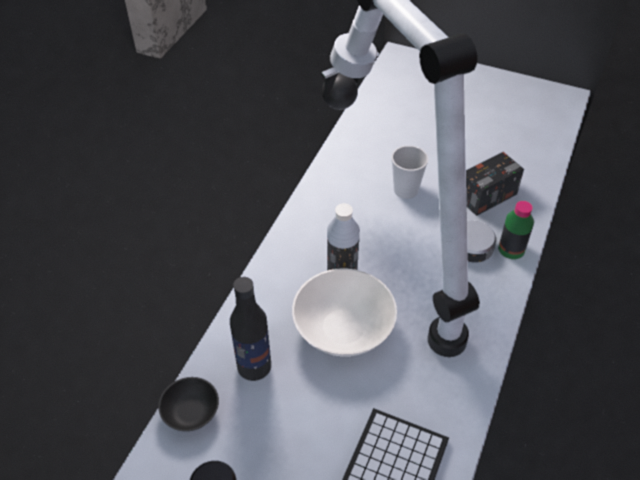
[request] What is the distance between the camera and the cup near (x=408, y=178) in feet?
[reply] roughly 4.9 feet
[request] Distance of the bowl near (x=188, y=404) from camera < 9.7 feet? Reply YES or NO.
[reply] YES
[request] What depth does the camera see the can near (x=480, y=241) at in feet?
[reply] roughly 4.7 feet
[request] what is distance of point (x=380, y=35) to the camera
I need it in feet.
[reply] roughly 9.9 feet
